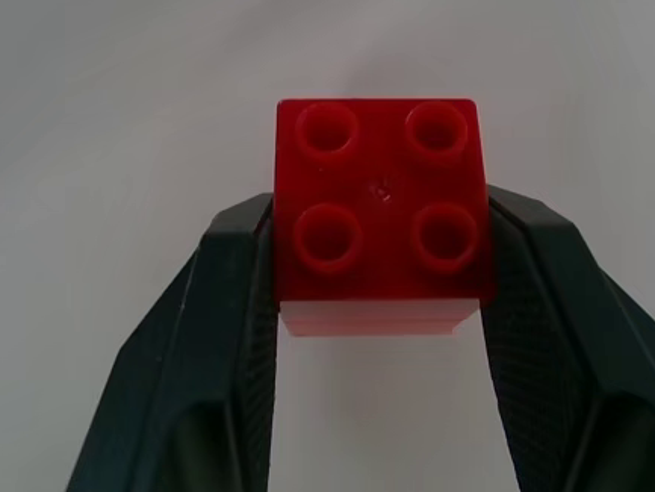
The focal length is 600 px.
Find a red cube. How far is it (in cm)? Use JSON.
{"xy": [380, 183], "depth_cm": 8.6}
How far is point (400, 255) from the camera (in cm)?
8.3
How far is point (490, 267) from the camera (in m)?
0.082
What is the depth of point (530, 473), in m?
0.072
